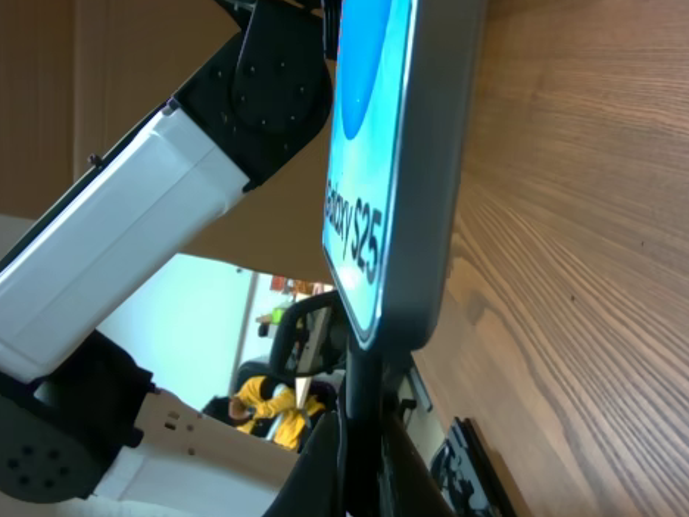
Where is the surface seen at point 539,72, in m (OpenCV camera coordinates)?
(0.226, -0.214, 0.541)

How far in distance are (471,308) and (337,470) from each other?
0.550 metres

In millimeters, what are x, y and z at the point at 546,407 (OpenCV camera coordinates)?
(183, 135, 423)

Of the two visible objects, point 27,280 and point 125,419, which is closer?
point 27,280

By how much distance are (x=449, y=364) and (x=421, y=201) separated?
1.994 feet

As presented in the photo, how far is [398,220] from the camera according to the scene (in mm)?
50

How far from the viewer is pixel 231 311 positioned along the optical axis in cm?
235.0

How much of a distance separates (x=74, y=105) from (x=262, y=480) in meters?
0.695

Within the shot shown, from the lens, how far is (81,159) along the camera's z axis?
801 mm

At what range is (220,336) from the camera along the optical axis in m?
2.390

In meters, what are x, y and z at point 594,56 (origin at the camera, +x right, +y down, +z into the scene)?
(0.242, -0.195, 0.451)

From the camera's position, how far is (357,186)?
70mm

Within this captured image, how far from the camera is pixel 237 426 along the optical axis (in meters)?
2.333

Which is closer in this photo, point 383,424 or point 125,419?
point 383,424

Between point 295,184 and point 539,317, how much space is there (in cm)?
45.8

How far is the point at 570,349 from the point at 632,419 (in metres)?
0.084

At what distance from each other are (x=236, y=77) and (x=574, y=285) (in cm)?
33.8

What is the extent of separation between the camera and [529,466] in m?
0.431

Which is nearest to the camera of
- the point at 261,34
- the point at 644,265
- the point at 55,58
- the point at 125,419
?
the point at 261,34

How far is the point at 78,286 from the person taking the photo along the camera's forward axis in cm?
26.7

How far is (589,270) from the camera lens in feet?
1.320

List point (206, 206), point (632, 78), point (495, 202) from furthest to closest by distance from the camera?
point (495, 202)
point (632, 78)
point (206, 206)
